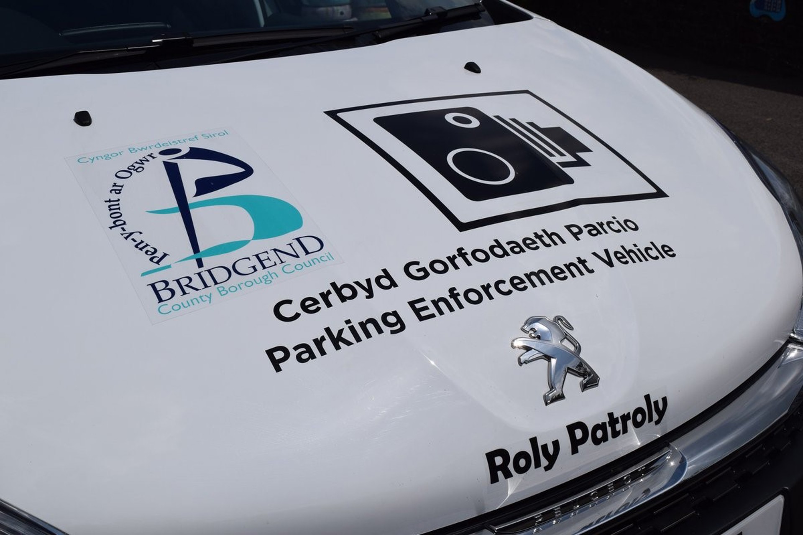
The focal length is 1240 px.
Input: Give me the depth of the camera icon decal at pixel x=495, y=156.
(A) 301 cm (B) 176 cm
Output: B
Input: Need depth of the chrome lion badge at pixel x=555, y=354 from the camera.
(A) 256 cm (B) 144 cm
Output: B
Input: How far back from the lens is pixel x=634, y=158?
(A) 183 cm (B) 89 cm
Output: A
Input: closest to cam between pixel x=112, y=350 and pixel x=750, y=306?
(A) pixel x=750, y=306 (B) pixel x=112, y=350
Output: B
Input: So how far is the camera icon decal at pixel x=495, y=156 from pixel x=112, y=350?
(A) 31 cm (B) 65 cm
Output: B
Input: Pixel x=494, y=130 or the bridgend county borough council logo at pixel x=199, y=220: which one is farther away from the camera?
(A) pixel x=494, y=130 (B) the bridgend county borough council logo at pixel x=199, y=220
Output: A
